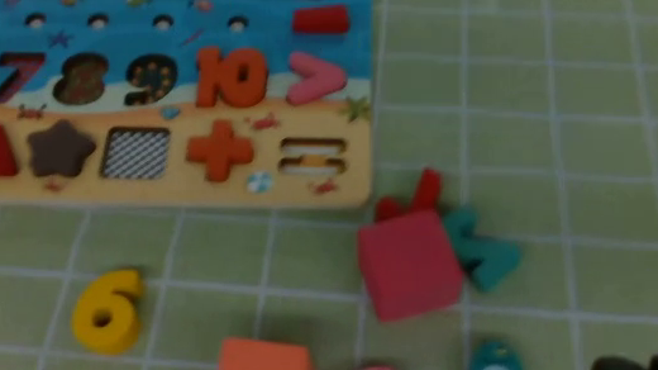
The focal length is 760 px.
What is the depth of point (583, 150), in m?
0.408
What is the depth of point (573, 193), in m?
0.393
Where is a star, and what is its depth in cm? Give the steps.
Pixel: (60, 148)
Endpoints: (31, 148), (95, 148)
Span in the image = 95 - 31 = 64 px
Physical span ≈ 3.3 cm
Depth = focal length · physical span / span in the image = 760 · 3.3 / 64 = 39.2 cm
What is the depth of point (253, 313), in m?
0.362
